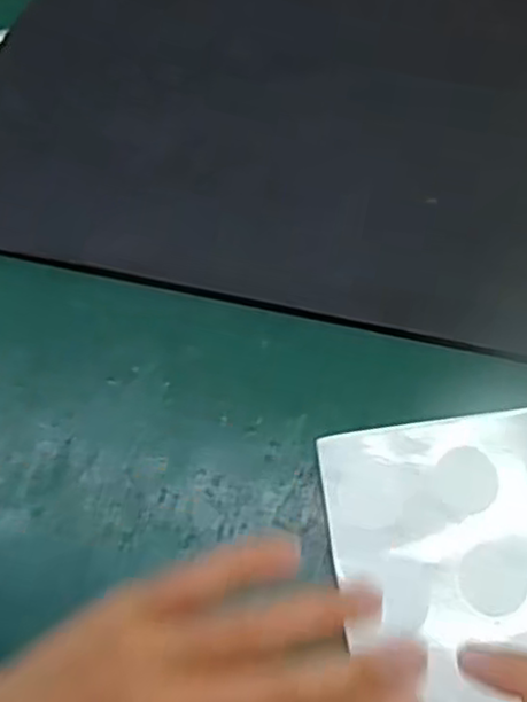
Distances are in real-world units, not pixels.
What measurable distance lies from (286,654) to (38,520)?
147 millimetres

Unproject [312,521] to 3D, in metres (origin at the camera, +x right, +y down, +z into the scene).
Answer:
(0.023, 0.074, 0.359)

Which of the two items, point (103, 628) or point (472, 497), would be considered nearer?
point (103, 628)

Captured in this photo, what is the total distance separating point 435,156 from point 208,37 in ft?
0.540

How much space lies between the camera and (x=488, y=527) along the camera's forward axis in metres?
0.346

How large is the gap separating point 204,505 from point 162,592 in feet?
0.271

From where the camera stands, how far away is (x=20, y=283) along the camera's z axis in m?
0.432

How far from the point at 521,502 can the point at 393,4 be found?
13.64 inches

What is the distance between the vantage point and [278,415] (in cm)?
38.5

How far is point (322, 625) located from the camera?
271mm

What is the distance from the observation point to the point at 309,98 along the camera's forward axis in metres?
0.485

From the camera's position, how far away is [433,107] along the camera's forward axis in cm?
48.1

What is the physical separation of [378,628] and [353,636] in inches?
0.40

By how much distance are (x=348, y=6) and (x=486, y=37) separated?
95mm

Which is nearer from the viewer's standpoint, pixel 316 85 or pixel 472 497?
pixel 472 497

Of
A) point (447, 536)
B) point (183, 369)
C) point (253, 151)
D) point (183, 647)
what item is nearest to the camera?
point (183, 647)

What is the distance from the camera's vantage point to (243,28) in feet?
1.655

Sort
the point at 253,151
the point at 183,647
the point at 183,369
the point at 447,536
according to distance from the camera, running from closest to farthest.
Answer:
the point at 183,647, the point at 447,536, the point at 183,369, the point at 253,151

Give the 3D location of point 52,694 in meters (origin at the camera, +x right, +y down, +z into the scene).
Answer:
(-0.067, 0.111, 0.288)

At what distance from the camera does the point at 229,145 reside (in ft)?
1.533

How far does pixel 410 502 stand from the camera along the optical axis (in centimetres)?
35.0

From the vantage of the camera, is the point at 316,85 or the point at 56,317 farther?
the point at 316,85

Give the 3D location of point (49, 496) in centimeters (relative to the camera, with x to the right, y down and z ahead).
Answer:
(-9.1, 6.2, 37.5)
